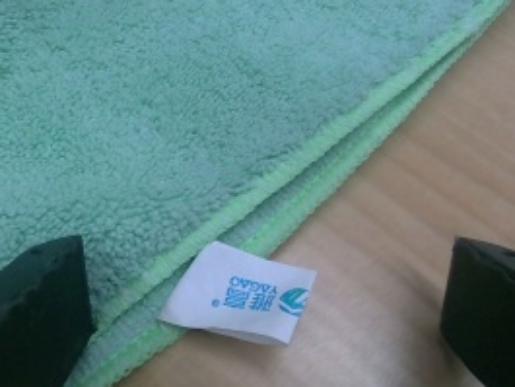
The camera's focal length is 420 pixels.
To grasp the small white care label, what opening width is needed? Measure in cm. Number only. 1.9
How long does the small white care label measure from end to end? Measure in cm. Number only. 2.8
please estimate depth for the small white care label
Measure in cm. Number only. 9.9
